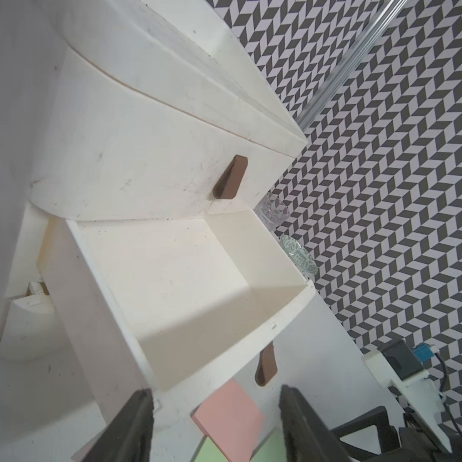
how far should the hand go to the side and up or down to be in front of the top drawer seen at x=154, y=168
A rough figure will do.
3 cm left, 6 cm up
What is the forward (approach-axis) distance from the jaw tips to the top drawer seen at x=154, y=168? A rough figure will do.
10 cm
